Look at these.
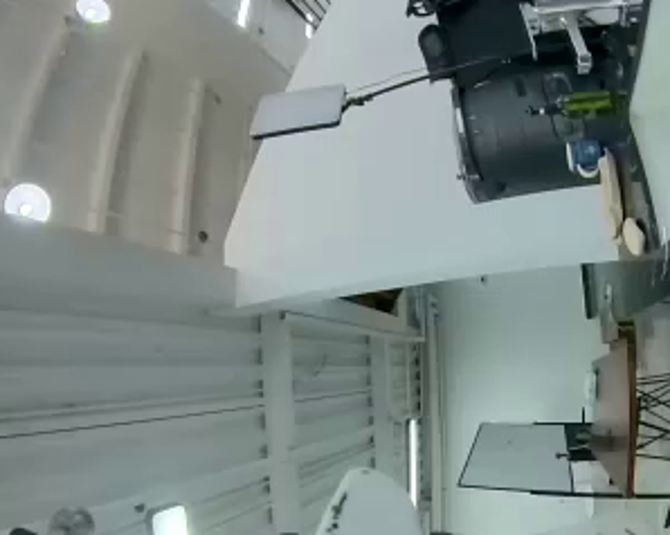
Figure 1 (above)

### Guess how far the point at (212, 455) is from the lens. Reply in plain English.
1.96 meters from the camera.

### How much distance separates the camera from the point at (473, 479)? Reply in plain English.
It's roughly 2.33 meters from the lens.

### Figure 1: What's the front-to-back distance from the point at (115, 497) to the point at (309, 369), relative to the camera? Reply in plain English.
Looks like 1.64 meters.

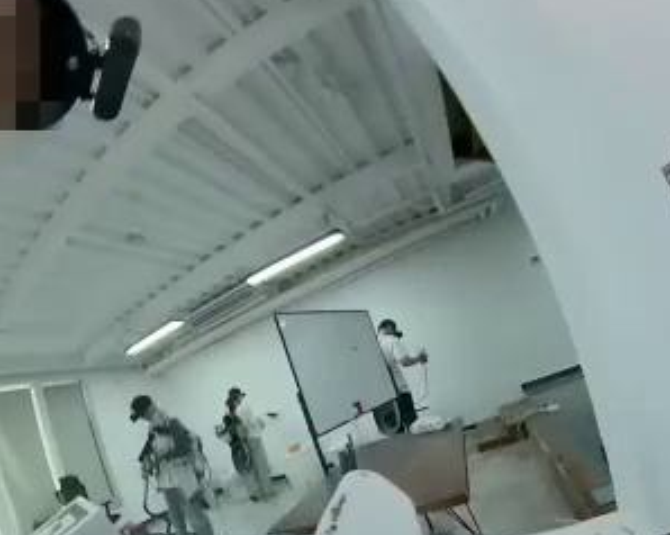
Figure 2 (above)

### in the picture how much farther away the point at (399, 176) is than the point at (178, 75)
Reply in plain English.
About 1.77 meters.

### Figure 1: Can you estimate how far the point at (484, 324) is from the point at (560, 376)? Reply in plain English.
I get 1.39 meters.

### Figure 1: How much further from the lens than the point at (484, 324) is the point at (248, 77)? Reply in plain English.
by 2.97 meters

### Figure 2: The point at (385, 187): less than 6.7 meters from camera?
Yes

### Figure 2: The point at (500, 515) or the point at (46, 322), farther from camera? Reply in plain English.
The point at (46, 322) is the more distant one.

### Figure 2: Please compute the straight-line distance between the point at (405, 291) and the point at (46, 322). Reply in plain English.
4.83 meters

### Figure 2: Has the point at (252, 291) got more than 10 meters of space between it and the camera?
No

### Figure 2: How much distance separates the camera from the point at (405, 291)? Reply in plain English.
Around 4.69 meters.

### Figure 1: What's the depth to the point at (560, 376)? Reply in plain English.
4.11 meters.

